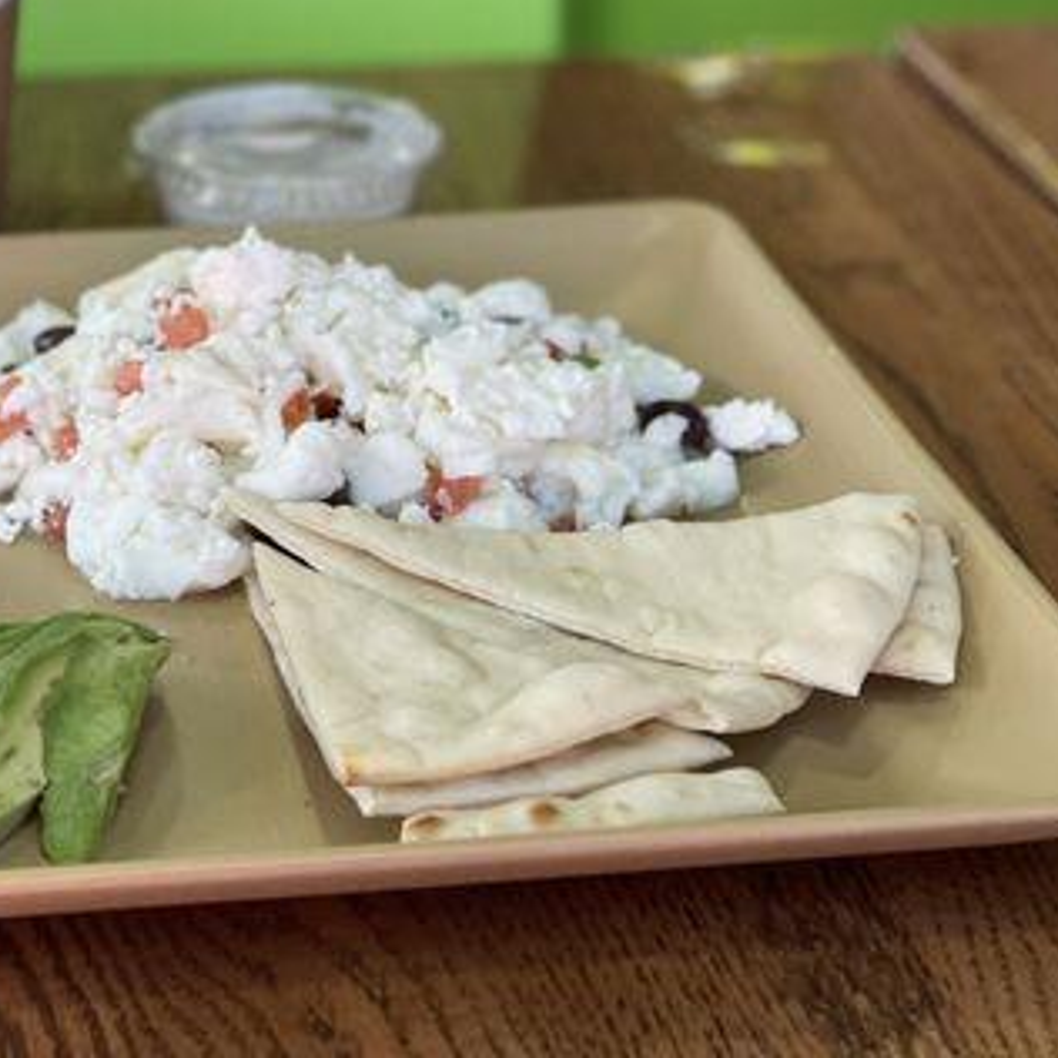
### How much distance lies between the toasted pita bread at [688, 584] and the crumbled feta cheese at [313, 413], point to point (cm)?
about 9.3 cm

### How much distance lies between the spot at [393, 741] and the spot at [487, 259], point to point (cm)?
about 22.4 cm

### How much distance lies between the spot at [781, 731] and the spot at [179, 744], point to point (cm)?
about 11.1 cm

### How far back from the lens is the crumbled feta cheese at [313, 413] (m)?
about 0.681 m

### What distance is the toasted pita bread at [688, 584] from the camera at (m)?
about 0.629 m

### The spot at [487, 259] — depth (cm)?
about 77.8 cm

